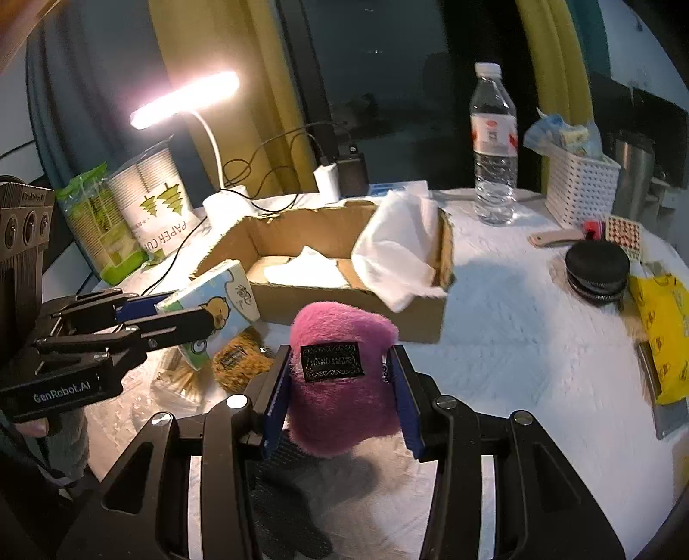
table position in the image: <517, 345>
farther from viewpoint the spot at pixel <415, 423> vs the spot at pixel <126, 311>: The spot at pixel <126, 311>.
depth at the pink plush: 0.098m.
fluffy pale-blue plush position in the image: Not in the image.
